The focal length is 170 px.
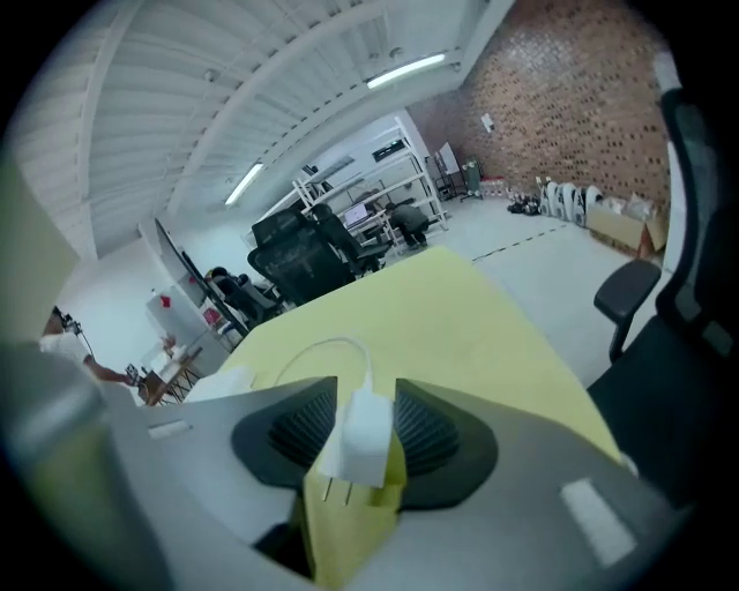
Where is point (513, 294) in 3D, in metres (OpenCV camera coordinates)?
(1.000, 0.010, 1.002)

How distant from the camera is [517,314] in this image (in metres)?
0.123

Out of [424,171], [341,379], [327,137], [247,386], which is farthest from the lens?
[327,137]

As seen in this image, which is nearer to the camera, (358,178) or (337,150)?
(358,178)

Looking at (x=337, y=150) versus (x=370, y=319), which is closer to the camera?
(x=370, y=319)

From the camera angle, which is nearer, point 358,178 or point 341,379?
point 341,379

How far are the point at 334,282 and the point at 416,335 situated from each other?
97.8 centimetres

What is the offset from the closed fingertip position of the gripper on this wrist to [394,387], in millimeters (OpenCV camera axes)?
(28, 23, 24)

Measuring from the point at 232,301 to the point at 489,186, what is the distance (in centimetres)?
479.3

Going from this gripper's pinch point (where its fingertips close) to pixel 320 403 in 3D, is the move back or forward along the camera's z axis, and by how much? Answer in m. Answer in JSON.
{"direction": "back", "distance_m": 0.020}

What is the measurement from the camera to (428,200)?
252.7 cm

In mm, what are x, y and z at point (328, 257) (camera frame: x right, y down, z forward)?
(-256, -228, 1089)

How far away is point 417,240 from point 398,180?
7.293 feet

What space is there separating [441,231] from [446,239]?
473mm

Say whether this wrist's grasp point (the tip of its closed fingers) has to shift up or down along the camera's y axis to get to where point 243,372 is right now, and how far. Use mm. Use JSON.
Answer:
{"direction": "down", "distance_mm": 72}

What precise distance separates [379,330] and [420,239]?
2.589m

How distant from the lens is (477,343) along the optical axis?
0.409 ft

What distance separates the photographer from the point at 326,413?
0.089 m

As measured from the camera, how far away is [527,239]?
1.367 meters

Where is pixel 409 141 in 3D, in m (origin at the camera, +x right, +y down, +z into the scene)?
(0.602, -2.246, 2.052)

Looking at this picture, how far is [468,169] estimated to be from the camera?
10.847 feet

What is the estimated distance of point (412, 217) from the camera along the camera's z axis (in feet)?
7.509

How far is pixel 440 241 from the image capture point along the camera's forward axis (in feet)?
7.933

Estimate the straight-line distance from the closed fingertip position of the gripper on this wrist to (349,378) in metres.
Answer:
0.064

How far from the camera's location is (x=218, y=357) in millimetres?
2061

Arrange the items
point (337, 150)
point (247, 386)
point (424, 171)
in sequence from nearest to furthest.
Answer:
point (247, 386) → point (424, 171) → point (337, 150)

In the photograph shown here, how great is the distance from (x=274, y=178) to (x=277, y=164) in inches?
13.23
